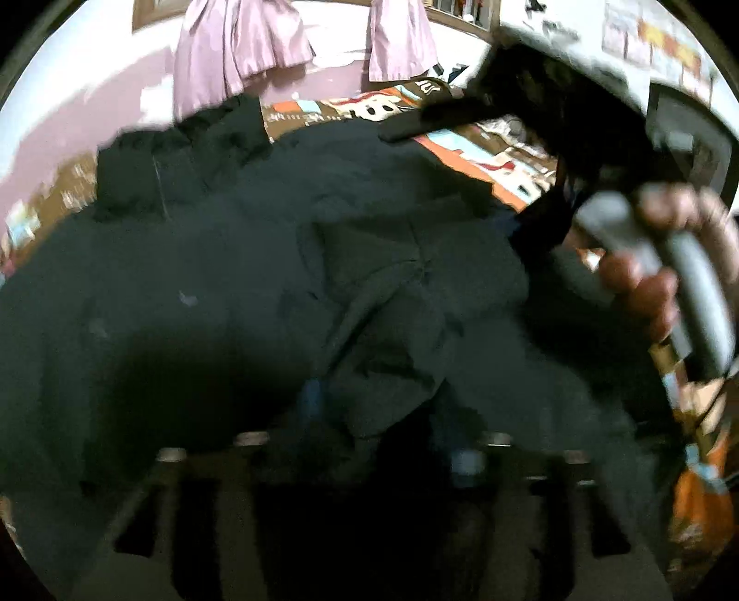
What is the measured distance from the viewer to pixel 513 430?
122 mm

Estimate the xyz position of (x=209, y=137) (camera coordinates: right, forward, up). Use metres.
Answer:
(-0.173, 0.224, 0.186)

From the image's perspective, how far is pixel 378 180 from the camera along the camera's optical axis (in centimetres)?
22.8

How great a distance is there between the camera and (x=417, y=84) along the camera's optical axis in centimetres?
84.9

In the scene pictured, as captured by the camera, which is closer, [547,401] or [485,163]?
[547,401]

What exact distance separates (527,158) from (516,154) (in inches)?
1.47

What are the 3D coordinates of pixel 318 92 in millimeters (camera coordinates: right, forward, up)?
(-201, 834, 842)

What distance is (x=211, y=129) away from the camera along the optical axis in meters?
0.223

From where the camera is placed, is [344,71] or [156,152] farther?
[344,71]

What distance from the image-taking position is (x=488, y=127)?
84.0cm

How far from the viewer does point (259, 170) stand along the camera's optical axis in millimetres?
254

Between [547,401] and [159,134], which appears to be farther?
[159,134]

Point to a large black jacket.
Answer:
[194, 287]

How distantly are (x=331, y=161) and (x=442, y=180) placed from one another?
0.109 metres

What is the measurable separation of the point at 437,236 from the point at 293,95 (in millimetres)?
1038

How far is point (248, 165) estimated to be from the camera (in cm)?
26.4

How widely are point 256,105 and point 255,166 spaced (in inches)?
3.31

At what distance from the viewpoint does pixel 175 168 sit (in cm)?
22.0
